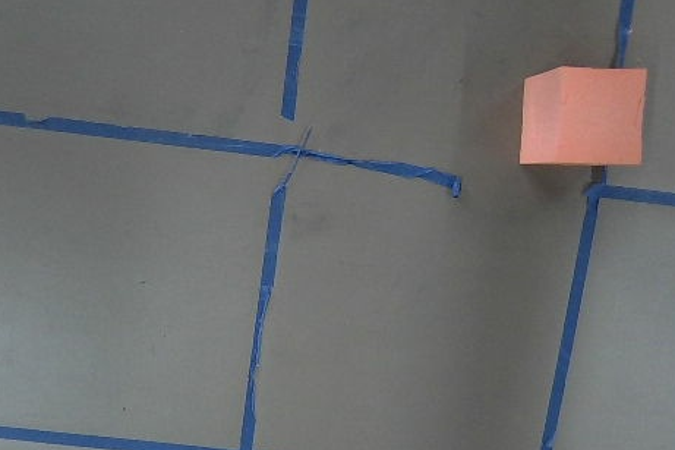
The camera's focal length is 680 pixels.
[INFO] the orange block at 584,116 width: 3.1 in
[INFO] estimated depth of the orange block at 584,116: 17.5 in
